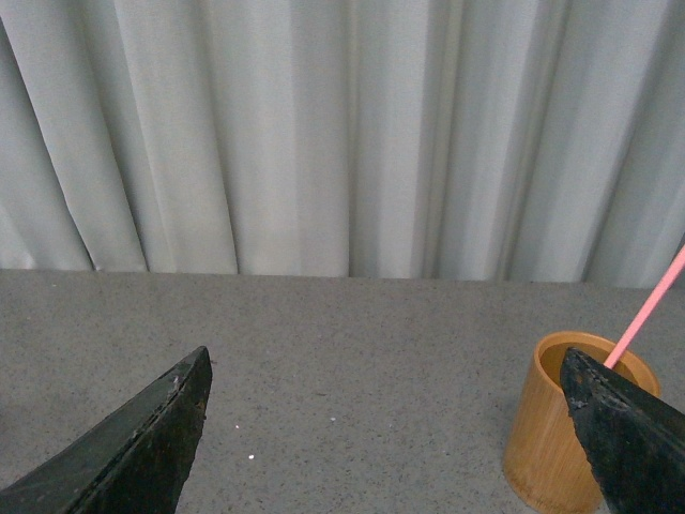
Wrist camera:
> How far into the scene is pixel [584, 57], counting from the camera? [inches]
20.2 inches
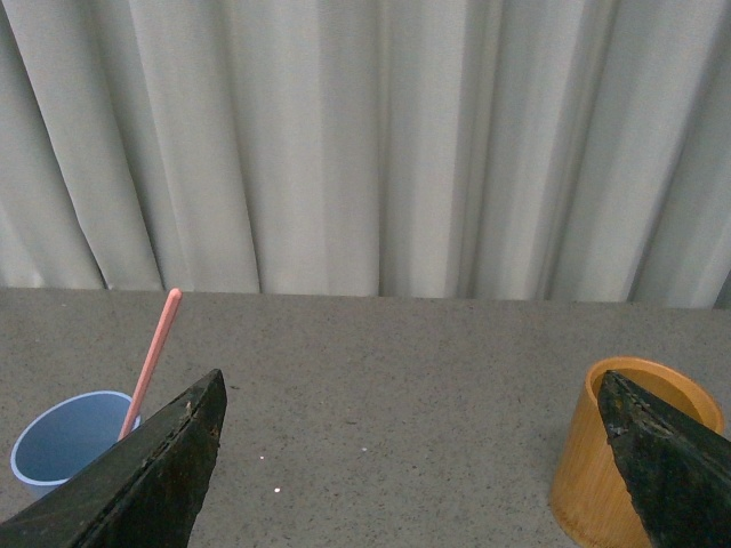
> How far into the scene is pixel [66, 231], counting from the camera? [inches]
24.2 inches
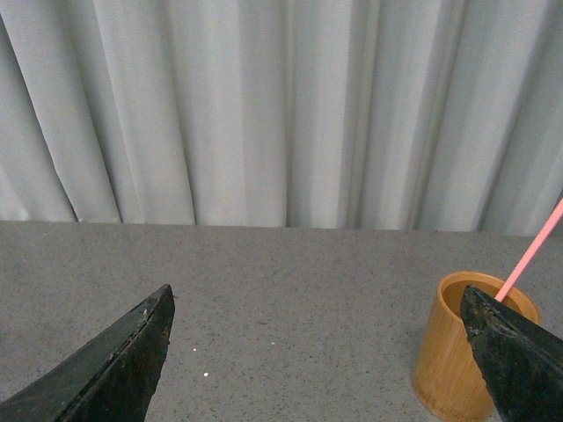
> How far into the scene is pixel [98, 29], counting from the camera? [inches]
19.6 inches
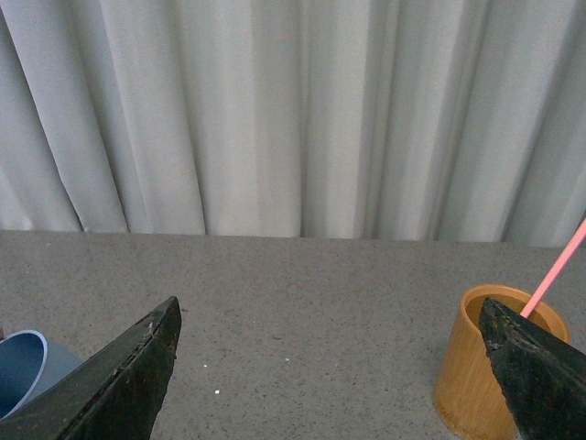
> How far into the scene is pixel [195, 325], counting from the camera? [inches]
18.4 inches
